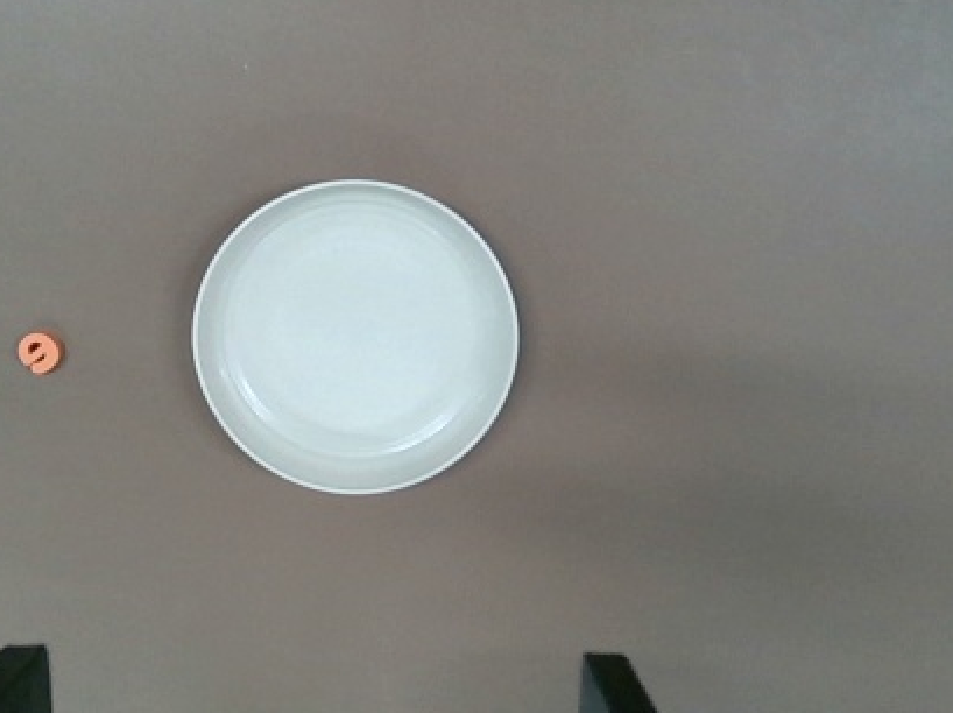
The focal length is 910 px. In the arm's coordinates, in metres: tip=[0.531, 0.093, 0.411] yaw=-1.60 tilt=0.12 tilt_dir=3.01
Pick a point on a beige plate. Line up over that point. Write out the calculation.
Beige plate: at (355, 336)
Spot straight below the gripper: (366, 288)
Error right in the picture: about -0.008 m
Error up in the picture: about -0.031 m
Picture right, in the arm's axes = (cos(yaw), sin(yaw)) = (cos(-1.60), sin(-1.60)) = (-0.029, -1.000)
Picture up, in the arm's axes = (-sin(yaw), cos(yaw)) = (1.000, -0.029)
Move = error right * picture right + error up * picture up = -0.008 * (-0.029, -1.000) + (-0.031) * (1.000, -0.029) = (-0.031, 0.009) m
Goal = tip + move = (0.531, 0.093) + (-0.031, 0.009) = (0.500, 0.102) m
Length of the move = sqrt((-0.031)^2 + 0.009^2) = 0.032 m
Lined up to begin with (within 0.02 m)? 0.032 >= 0.02, so no
